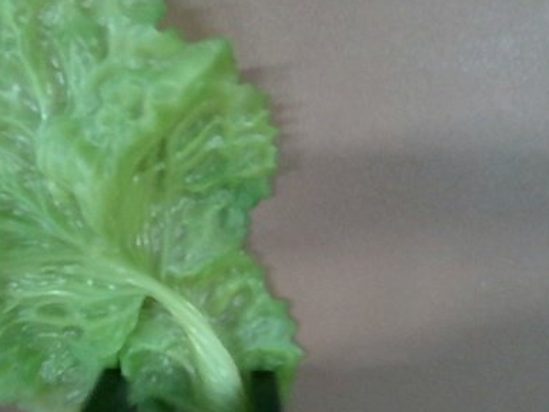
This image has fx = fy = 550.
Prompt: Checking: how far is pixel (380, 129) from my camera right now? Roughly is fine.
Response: 156 mm

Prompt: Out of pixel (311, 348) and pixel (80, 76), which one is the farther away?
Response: pixel (311, 348)

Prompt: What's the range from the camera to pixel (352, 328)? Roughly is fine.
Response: 161 mm

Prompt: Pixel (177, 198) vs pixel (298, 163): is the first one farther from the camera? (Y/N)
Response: N

